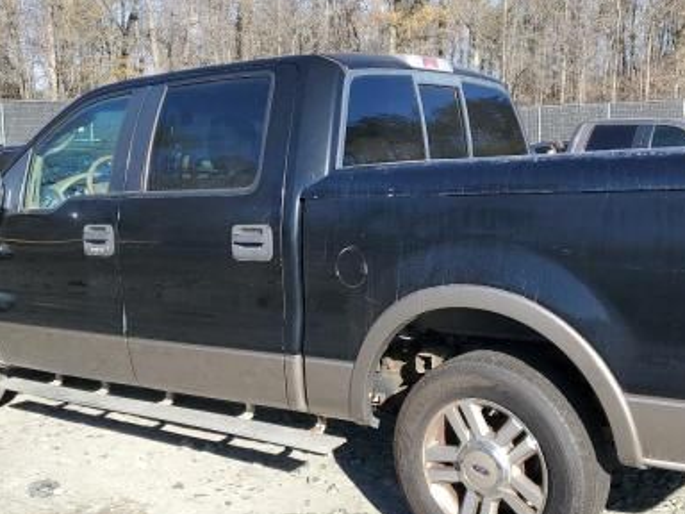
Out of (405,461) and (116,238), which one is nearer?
(405,461)

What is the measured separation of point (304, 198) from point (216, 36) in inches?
1293

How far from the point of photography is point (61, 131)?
5.00 metres

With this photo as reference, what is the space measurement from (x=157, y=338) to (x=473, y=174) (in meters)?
1.93

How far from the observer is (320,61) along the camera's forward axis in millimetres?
4020

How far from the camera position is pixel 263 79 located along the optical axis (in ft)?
13.5

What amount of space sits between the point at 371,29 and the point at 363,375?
32715 mm

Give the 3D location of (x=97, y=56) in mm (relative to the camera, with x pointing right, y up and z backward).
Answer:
(-9593, 7845, -36234)

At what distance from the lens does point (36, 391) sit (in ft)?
17.1

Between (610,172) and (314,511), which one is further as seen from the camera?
(314,511)

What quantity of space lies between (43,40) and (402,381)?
117ft

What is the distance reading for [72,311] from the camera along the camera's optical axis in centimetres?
483

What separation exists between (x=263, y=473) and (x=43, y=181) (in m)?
2.03

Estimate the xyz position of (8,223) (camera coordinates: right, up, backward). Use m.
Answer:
(-1.85, 0.18, -5.08)

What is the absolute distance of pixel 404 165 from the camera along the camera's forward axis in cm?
360

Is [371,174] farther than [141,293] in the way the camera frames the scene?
No

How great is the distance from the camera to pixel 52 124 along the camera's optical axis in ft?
16.6

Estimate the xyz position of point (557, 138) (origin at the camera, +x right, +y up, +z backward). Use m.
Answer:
(7.02, 3.86, -28.97)

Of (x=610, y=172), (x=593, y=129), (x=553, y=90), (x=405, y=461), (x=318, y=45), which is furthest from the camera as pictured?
(x=553, y=90)

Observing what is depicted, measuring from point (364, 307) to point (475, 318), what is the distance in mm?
456

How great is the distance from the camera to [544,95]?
1734 inches

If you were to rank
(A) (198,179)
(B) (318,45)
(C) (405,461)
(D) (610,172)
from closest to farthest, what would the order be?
(D) (610,172) < (C) (405,461) < (A) (198,179) < (B) (318,45)

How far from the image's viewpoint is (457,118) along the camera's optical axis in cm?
466
